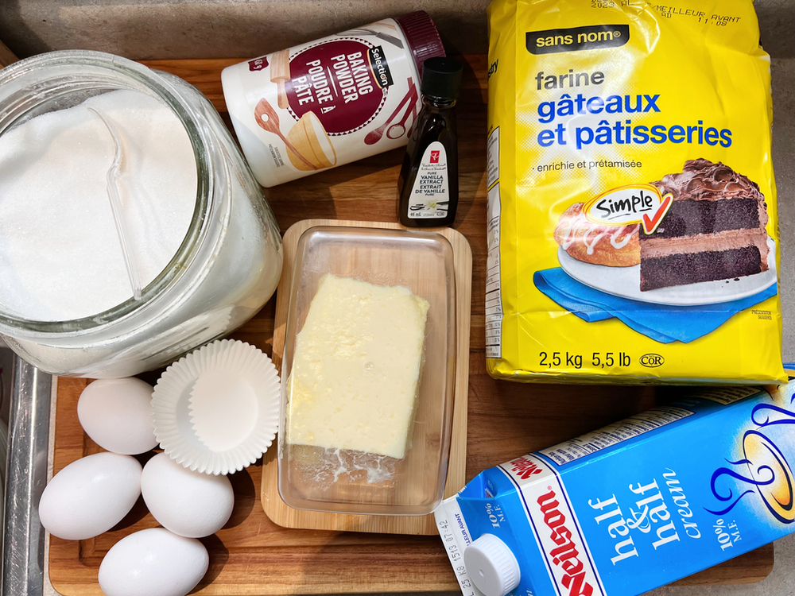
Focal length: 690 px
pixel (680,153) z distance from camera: 32.3cm
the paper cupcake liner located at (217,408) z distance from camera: 36.2cm
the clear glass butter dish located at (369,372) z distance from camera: 35.4cm
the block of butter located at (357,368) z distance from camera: 35.4cm
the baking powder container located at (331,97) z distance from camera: 34.9cm
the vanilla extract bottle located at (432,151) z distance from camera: 35.0cm
